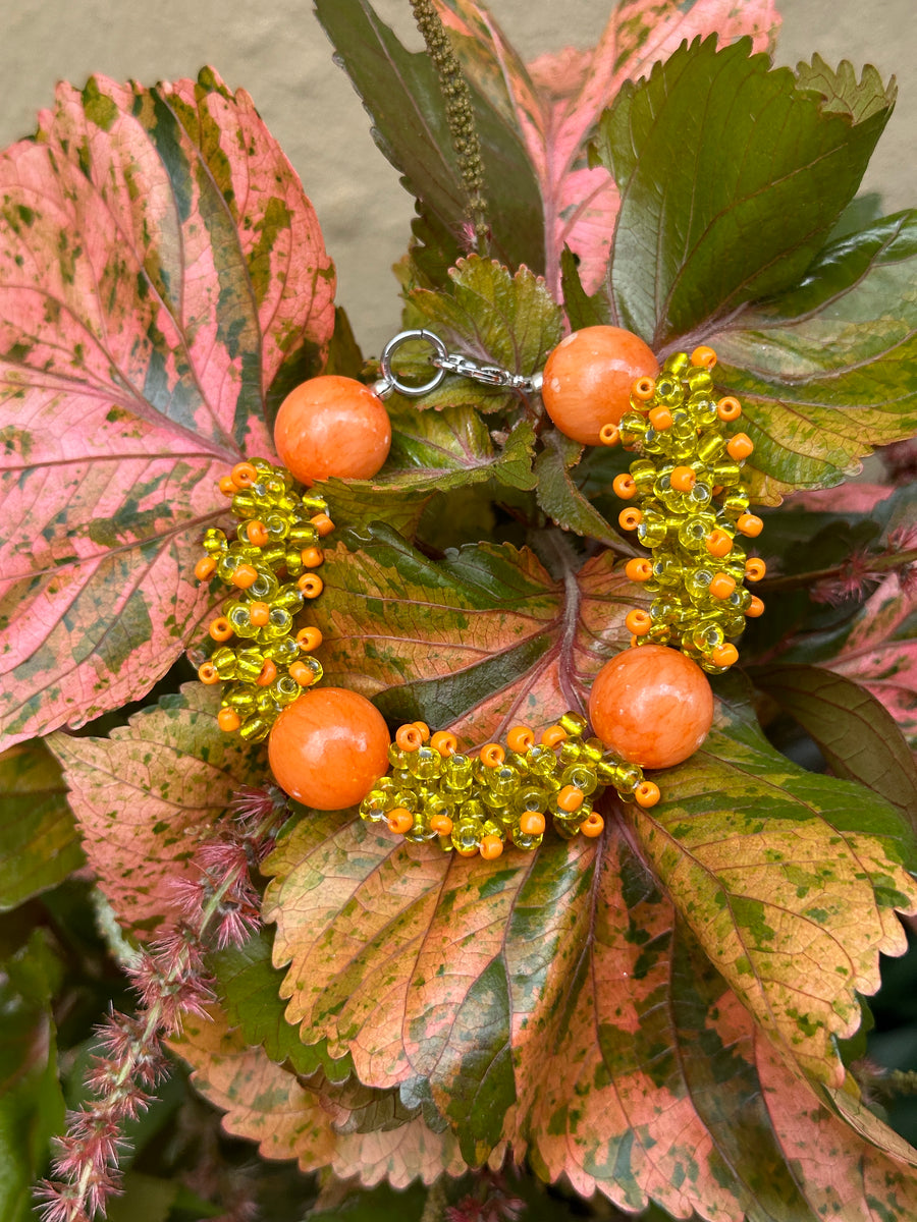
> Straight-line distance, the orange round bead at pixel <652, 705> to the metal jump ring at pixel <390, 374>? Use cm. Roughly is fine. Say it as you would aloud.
six centimetres
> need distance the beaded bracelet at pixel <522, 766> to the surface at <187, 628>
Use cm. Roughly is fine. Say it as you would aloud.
five centimetres
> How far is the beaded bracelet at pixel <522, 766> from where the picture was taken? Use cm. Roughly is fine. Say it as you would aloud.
eighteen centimetres
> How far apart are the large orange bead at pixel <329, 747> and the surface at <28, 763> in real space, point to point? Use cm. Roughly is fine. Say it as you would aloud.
six centimetres
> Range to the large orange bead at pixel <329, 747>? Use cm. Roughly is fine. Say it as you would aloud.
eighteen centimetres
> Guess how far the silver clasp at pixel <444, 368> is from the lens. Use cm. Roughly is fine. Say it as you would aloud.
twenty centimetres
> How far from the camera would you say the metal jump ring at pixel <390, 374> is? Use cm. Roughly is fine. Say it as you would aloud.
twenty centimetres
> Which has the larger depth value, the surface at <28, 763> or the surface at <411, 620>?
the surface at <28, 763>
